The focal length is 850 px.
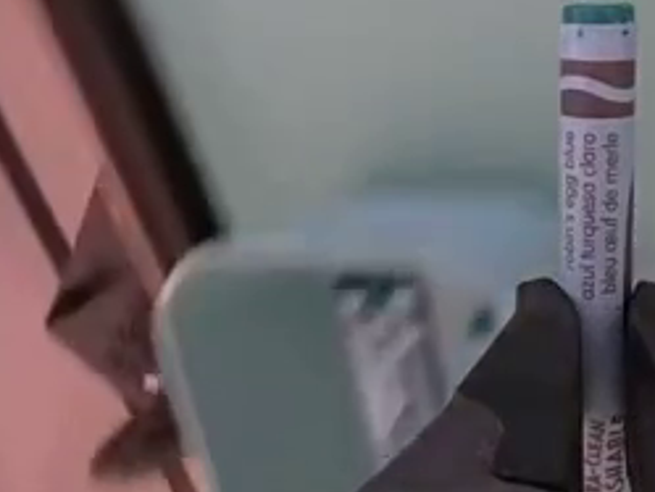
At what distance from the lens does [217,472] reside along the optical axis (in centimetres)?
22.8

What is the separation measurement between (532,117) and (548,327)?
0.12m

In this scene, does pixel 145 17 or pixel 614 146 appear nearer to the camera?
pixel 614 146

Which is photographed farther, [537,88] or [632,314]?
[537,88]

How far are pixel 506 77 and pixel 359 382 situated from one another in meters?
0.10

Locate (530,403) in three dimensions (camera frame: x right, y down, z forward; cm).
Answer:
(1.7, 1.4, 7.3)

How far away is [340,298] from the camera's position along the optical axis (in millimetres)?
246

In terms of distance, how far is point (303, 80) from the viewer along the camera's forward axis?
234mm

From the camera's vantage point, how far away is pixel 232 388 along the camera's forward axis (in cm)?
22.5

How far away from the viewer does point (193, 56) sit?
25.2 centimetres

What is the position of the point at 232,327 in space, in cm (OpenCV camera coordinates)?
(-2.1, 2.0, 22.1)

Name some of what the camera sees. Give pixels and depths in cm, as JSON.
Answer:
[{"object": "slim paper-wrapped blue-grey crayon", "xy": [593, 198], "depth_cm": 8.8}]

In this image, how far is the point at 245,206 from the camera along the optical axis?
10.47 inches

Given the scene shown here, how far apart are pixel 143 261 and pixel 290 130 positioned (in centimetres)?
6.4

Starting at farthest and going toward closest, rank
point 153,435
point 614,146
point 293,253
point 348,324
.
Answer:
point 153,435
point 348,324
point 293,253
point 614,146

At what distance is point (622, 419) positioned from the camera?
0.09 m

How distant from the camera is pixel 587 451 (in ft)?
0.30

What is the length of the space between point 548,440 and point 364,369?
7.40 inches
